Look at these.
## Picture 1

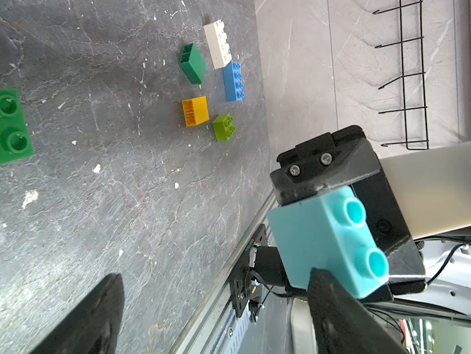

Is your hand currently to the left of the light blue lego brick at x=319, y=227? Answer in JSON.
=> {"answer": true}
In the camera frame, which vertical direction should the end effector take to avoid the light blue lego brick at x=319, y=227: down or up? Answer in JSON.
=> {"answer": "down"}
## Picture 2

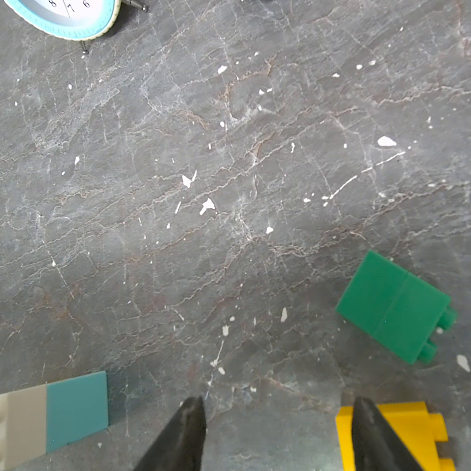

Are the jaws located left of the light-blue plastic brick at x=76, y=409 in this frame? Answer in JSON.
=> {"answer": false}
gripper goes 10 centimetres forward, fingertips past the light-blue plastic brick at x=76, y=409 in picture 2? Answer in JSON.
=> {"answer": true}
